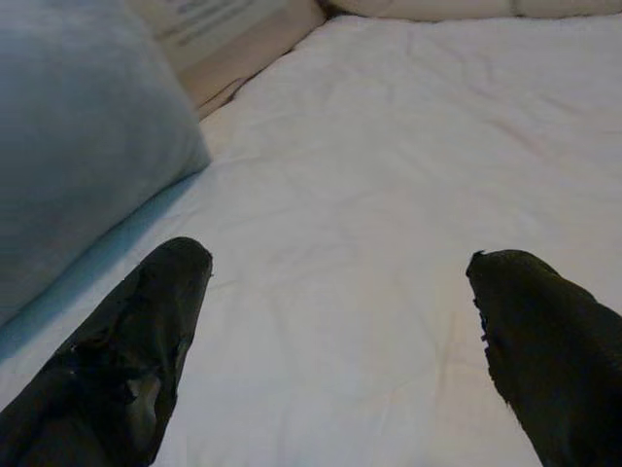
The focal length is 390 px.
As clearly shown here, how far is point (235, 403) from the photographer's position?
273 millimetres

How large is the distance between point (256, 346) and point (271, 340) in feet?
0.043

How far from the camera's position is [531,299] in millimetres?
78

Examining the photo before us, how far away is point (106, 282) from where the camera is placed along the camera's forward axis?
37.0cm

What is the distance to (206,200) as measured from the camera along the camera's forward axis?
1.503 ft

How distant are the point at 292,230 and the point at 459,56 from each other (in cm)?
56.5

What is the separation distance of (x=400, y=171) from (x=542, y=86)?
34.8cm

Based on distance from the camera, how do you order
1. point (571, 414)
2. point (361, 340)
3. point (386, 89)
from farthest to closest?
1. point (386, 89)
2. point (361, 340)
3. point (571, 414)

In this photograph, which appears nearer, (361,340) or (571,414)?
(571,414)

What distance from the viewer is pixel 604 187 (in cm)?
42.5

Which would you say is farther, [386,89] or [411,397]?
[386,89]

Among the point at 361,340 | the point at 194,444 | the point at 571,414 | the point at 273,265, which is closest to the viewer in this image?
the point at 571,414

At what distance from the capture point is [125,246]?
407 mm

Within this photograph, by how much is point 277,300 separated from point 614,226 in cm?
33.2

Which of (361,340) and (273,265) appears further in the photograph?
(273,265)

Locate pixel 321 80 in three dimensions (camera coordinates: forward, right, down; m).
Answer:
(0.718, 0.017, -0.272)

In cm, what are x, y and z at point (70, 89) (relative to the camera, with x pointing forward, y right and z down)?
(32.6, -20.2, -11.7)

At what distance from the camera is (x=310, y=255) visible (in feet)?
1.236

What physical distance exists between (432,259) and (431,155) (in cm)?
19.0

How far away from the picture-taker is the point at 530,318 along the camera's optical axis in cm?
7.7

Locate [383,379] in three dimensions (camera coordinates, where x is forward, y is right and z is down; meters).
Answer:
(0.277, 0.051, 0.106)

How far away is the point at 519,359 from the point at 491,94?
64.0cm

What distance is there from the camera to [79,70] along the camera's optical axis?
1.095 feet
